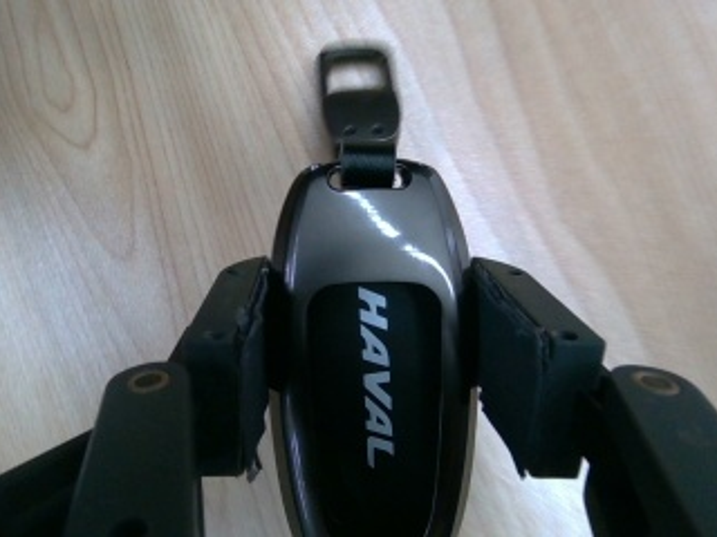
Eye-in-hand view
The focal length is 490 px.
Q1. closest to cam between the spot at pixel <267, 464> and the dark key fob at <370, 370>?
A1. the dark key fob at <370, 370>

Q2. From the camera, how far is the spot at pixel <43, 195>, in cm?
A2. 14.1 centimeters

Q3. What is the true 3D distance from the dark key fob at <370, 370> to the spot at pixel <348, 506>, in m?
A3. 0.026 meters

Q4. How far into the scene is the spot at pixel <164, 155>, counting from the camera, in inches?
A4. 5.6 inches

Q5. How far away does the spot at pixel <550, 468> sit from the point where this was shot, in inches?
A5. 2.8 inches

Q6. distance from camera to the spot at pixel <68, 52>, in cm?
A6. 14.4 centimeters

